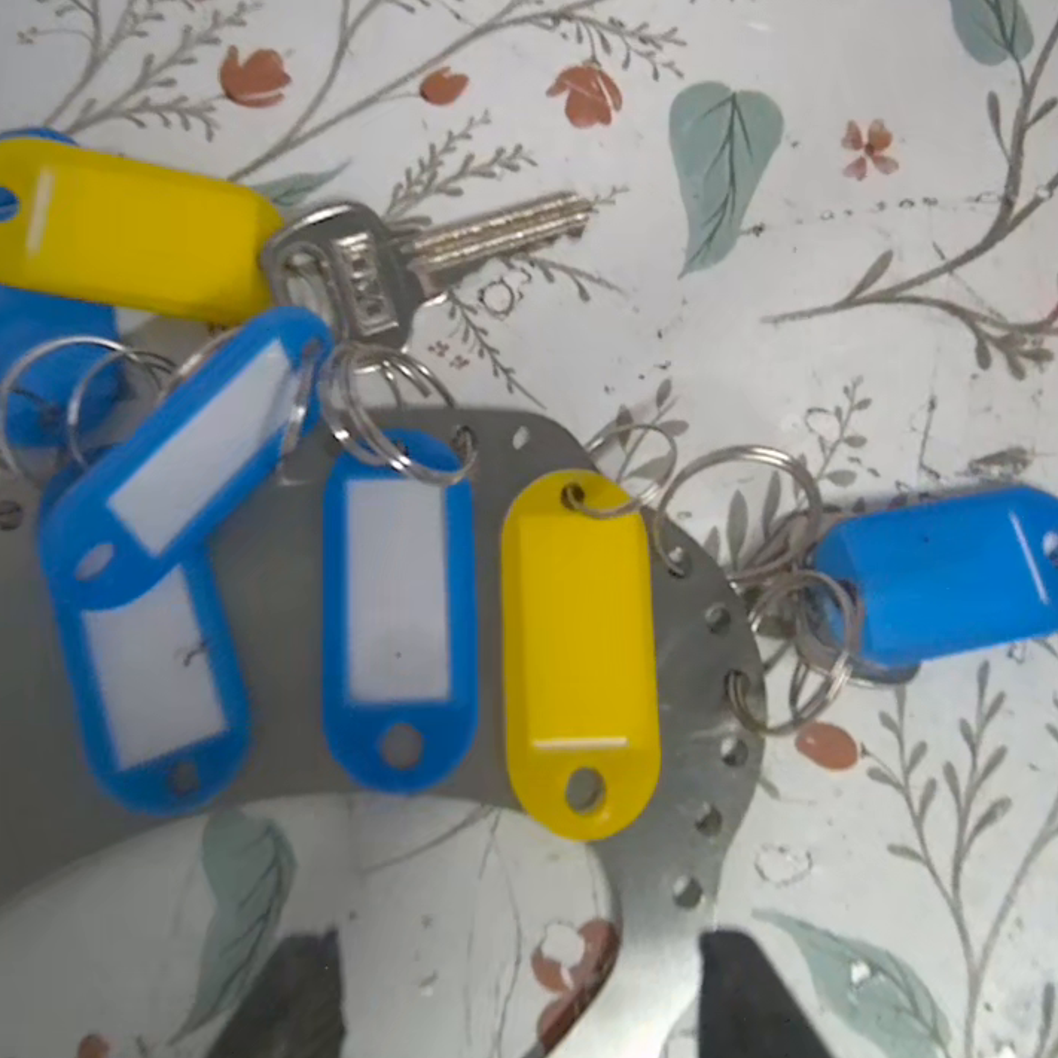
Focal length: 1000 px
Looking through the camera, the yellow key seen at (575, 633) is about 5.8 inches away.
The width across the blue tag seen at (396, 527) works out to 0.9 inches.
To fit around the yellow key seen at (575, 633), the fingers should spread 0.9 inches.
